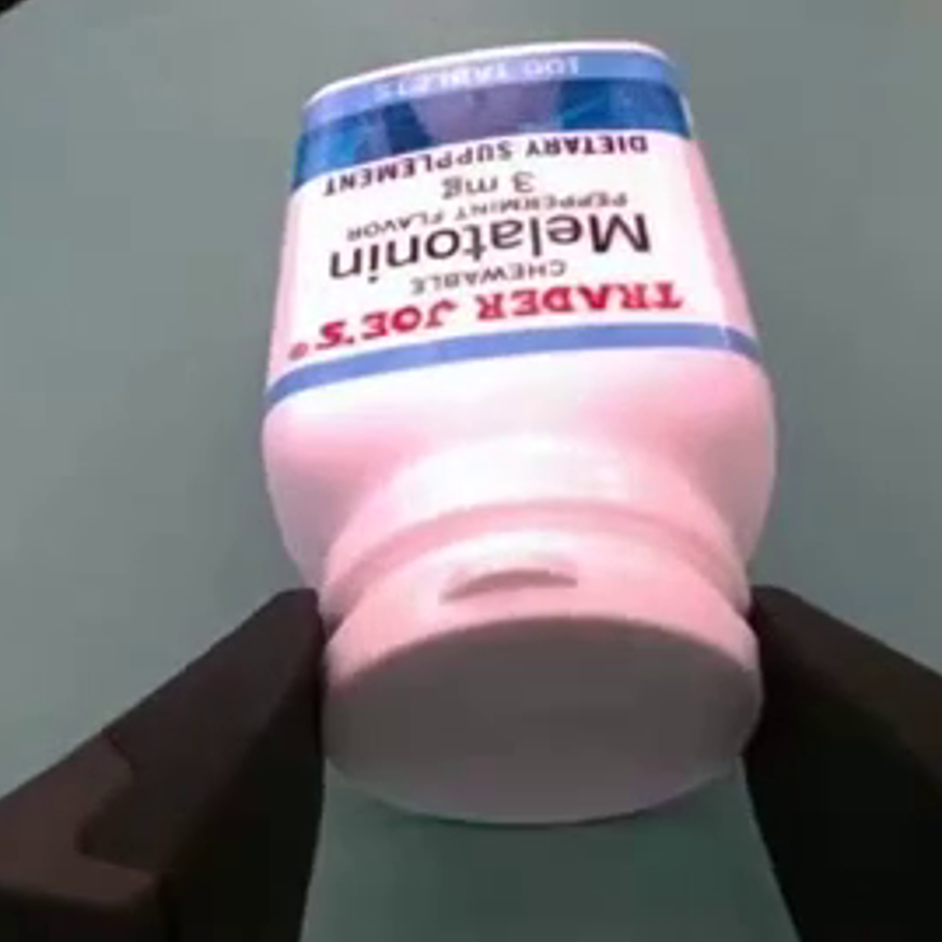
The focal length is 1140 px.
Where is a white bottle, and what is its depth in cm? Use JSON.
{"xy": [523, 404], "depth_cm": 9.9}
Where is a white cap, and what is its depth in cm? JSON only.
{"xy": [544, 656], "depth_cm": 8.8}
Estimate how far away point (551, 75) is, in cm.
12.2
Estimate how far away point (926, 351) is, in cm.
15.1
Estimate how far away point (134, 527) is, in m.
0.135
